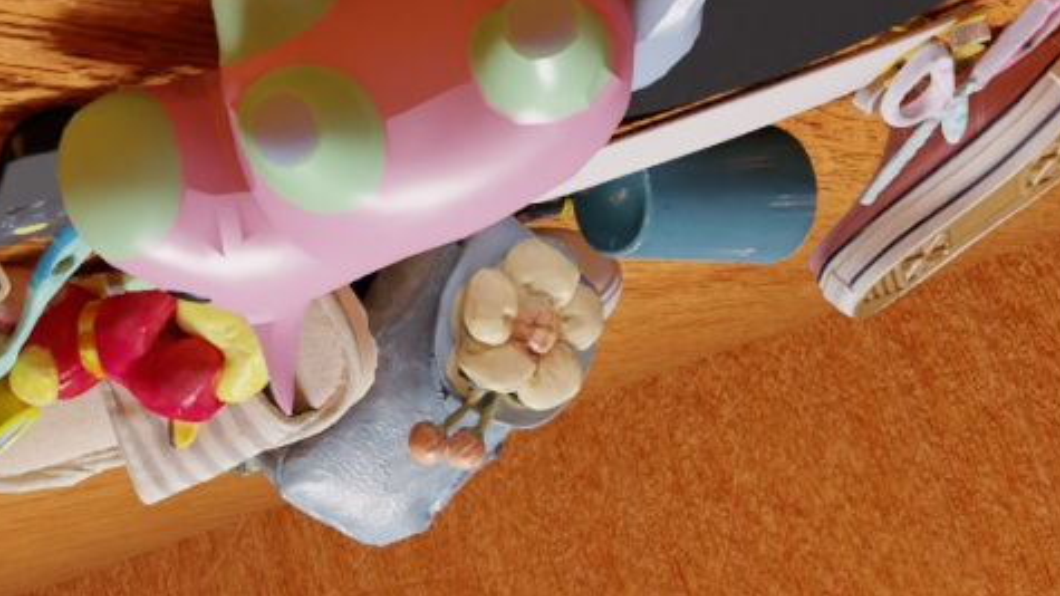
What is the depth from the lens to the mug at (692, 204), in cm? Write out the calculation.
Opposite edges: (590, 246), (813, 170)
Physical size parallel to the image plane ≈ 12.6 cm
Apparent size = √((813 - 590)² + (246 - 170)²) = 236 px
Focal length ≈ 2050 px
Distance from the camera = focal length × physical size / apparent size = 2050 × 12.6 / 236 = 109.4 cm
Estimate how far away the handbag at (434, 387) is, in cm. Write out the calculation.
Opposite edges: (566, 231), (361, 544)
Physical size parallel to the image plane ≈ 19.1 cm
Apparent size = √((566 - 361)² + (544 - 231)²) = 374 px
Distance from the camera = focal length × physical size / apparent size = 2050 × 19.1 / 374 = 104.7 cm
